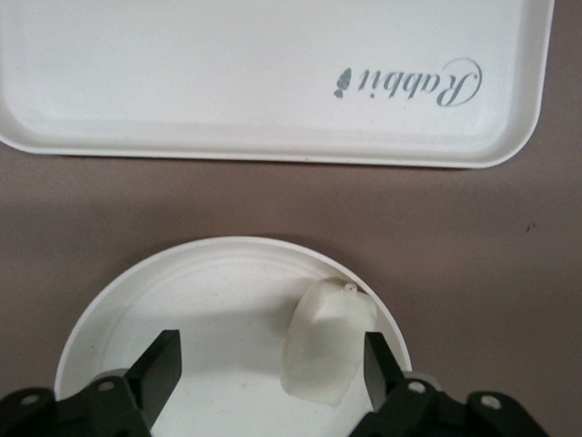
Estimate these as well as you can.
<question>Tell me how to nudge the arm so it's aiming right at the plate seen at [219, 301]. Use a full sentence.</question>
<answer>To center the plate seen at [219, 301] on the tool axis, the gripper moves 3.3 cm to the left and 1.2 cm up.</answer>
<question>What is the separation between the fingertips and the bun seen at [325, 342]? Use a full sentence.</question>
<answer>Distance from the claw tips to the bun seen at [325, 342] is estimated at 2.6 cm.</answer>
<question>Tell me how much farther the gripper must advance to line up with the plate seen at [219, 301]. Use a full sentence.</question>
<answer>The plate seen at [219, 301] lies ahead of the gripper tips, along the gripper axis, by 4.2 cm.</answer>
